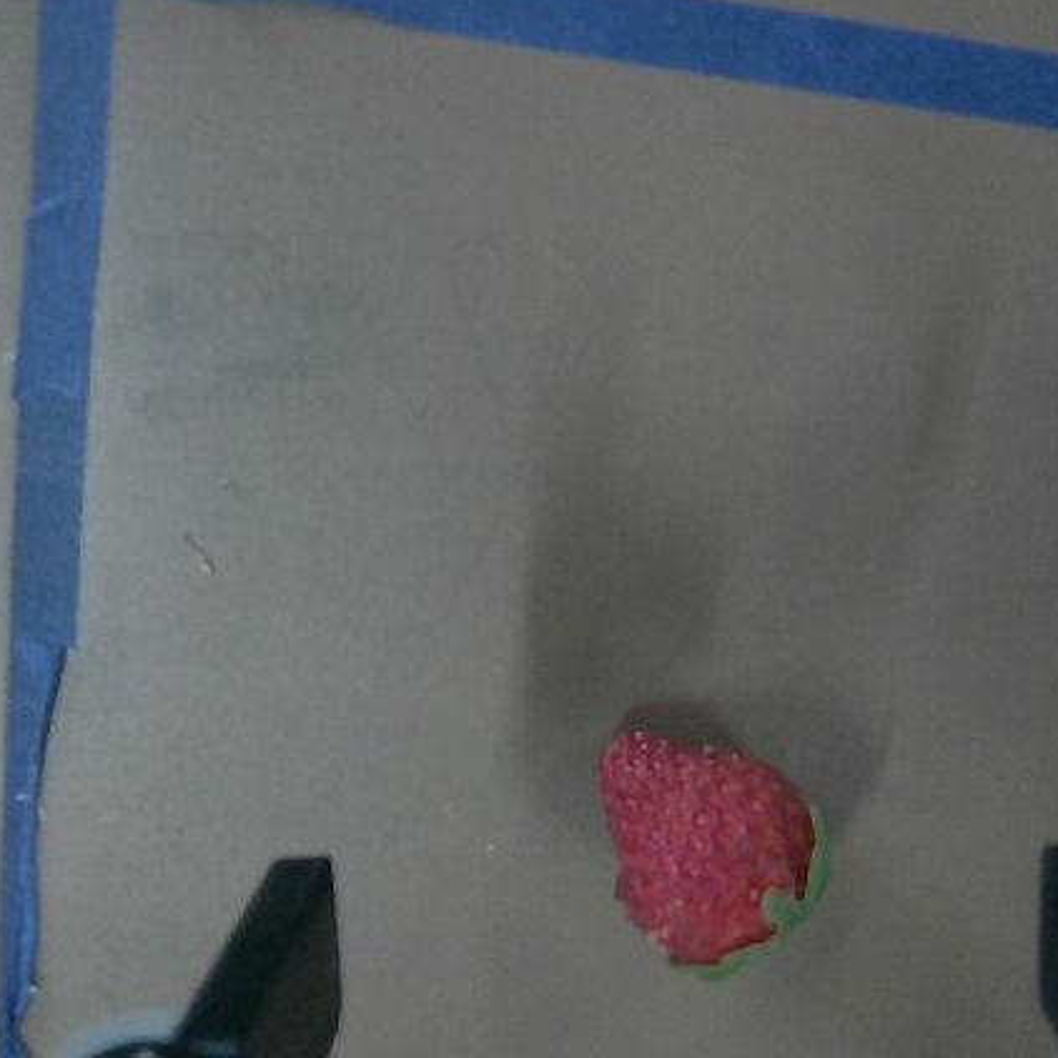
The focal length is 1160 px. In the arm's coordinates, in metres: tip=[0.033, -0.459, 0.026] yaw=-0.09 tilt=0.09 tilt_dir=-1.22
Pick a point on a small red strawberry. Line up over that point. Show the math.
Small red strawberry: at (715, 833)
Going straight down, the gripper lands at: (678, 865)
Gap right in the image ≈ 0.006 m
Gap up in the image ≈ 0.004 m
Image right, in the arm's axes = (cos(yaw), sin(yaw)) = (cos(-0.09), sin(-0.09)) = (0.996, -0.090)
Image up, in the arm's axes = (-sin(yaw), cos(yaw)) = (0.090, 0.996)
Move = gap right × image right + gap up × image up = 0.006 × (0.996, -0.090) + 0.004 × (0.090, 0.996) = (0.006, 0.003) m
Goal = tip + move = (0.033, -0.459) + (0.006, 0.003) = (0.039, -0.456) m
Distance to move = √(0.006² + 0.003²) = 0.007 m
Lined up already (within 0.02 m)? 0.007 < 0.02, so yes
